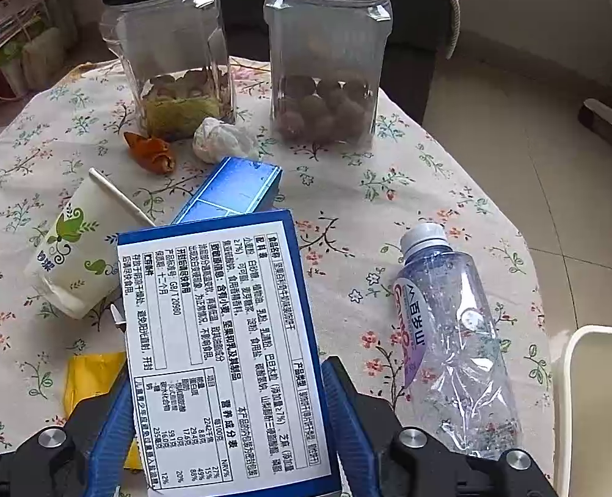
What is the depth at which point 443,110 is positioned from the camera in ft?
2.740

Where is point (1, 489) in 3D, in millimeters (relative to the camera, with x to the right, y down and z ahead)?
(-61, 50, 46)

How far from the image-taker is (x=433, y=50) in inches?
19.86

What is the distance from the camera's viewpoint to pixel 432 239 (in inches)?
8.89

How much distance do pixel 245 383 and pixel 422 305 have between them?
0.419 ft

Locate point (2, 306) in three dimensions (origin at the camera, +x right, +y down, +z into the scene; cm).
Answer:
(-23.5, 4.3, 22.2)

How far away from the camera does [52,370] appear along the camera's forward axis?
0.658ft

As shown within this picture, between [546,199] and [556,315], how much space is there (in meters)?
0.279

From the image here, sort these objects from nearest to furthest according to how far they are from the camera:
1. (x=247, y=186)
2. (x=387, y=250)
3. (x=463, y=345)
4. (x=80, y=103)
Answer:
(x=463, y=345) < (x=247, y=186) < (x=387, y=250) < (x=80, y=103)

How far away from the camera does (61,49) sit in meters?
0.960

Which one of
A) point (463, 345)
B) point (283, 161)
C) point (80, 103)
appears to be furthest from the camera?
point (80, 103)

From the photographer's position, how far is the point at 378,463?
0.230 feet

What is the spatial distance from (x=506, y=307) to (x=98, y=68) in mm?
531

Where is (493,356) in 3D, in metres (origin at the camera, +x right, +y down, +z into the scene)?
(0.106, 0.057, 0.185)

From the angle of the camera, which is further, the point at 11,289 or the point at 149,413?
the point at 11,289

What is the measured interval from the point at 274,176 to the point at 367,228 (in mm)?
87

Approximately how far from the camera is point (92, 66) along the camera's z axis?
16.84 inches

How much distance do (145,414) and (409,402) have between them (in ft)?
0.548

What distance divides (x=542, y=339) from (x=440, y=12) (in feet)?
1.483

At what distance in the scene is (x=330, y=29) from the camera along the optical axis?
0.240 m

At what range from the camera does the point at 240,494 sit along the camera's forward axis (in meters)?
0.085

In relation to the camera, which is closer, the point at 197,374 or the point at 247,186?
the point at 197,374
